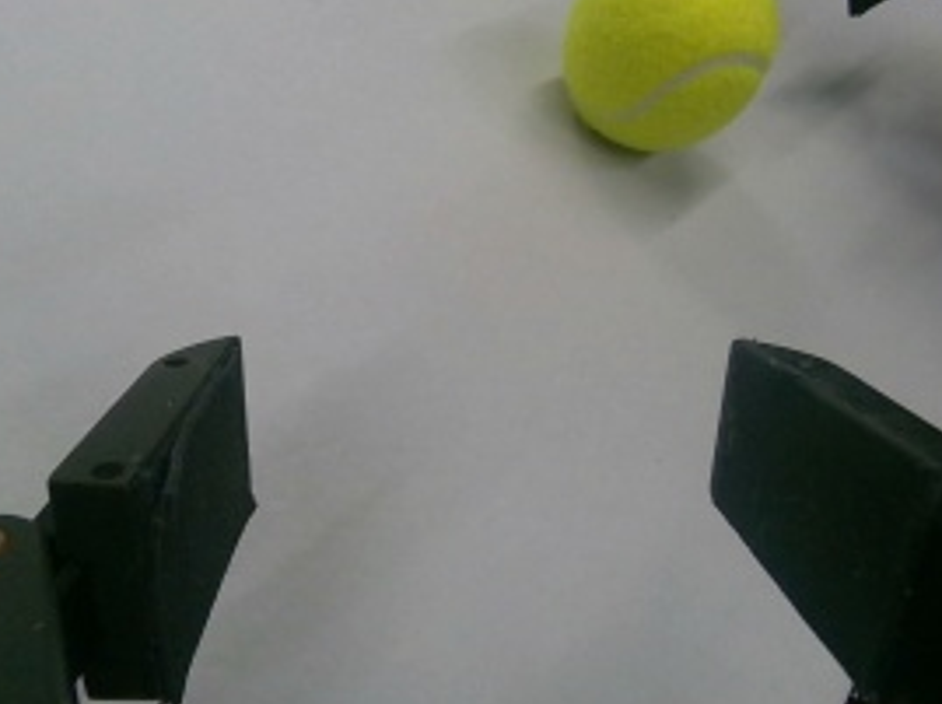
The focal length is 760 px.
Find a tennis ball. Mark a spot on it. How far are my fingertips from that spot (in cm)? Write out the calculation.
Where the fingertips would meet: pixel (474, 395), depth ≈ 11.2 cm
Tennis ball: pixel (670, 26), depth ≈ 21.6 cm
Forward = object depth - fingertip depth = 21.6 - 11.2 = 10.4 cm
Right of the fingertips ≈ 6.6 cm
Down from the fingertips ≈ -10.4 cm
Distance = √(forward² + right² + down²) = √(10.4² + 6.6² + (-10.4)²) = 16.1 cm
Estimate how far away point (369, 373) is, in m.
0.186
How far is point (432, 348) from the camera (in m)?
0.196
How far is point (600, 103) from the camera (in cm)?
24.0
